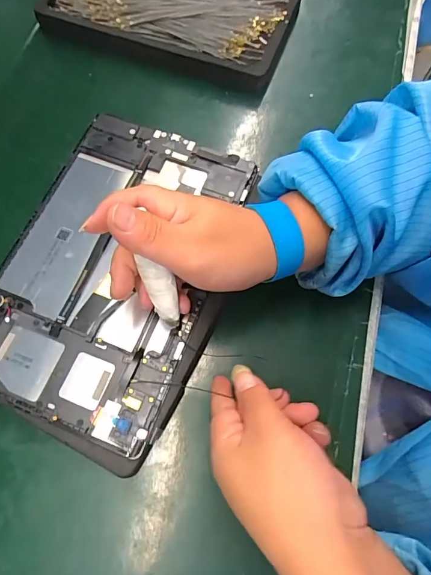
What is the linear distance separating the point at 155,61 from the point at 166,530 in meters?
0.408

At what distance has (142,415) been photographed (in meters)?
0.246

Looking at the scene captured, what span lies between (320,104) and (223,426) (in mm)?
329

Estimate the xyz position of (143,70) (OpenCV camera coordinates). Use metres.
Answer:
(-0.074, -0.216, 0.384)

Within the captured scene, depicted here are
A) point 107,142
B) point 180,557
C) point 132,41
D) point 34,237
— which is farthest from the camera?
point 132,41

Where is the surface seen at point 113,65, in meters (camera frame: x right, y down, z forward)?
(-0.103, -0.221, 0.382)

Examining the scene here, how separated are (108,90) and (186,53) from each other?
0.086m

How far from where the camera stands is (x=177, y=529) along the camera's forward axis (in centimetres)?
24.7

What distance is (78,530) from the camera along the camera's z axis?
24.6cm

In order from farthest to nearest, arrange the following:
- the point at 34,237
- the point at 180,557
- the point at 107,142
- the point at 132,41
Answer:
the point at 132,41
the point at 107,142
the point at 34,237
the point at 180,557

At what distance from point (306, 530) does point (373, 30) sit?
489 millimetres

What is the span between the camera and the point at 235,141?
14.20 inches

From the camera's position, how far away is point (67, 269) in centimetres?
28.2

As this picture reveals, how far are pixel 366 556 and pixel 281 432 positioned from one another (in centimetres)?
6.5

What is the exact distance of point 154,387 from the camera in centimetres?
25.4

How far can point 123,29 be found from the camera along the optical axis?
0.396m

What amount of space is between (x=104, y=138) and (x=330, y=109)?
0.745 feet

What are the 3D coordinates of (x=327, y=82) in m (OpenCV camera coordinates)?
(0.113, -0.212, 0.409)

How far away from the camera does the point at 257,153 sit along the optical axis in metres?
0.363

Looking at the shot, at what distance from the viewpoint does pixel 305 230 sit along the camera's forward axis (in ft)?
0.772

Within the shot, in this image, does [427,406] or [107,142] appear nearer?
[427,406]

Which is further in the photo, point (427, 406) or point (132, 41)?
point (132, 41)
